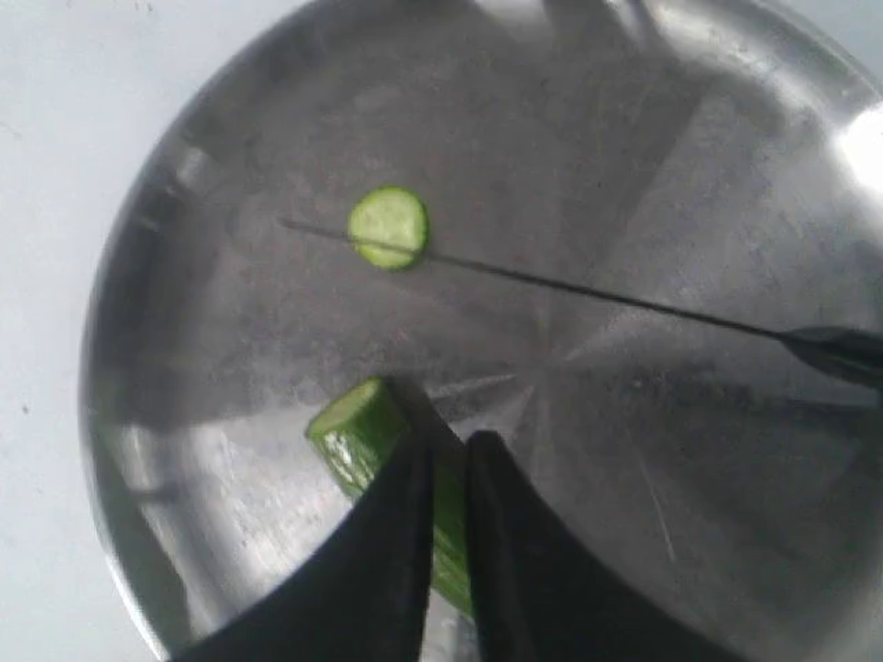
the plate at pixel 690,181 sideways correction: 7 centimetres right
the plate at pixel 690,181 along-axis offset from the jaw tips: 11 centimetres
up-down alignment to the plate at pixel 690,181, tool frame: 3 centimetres up
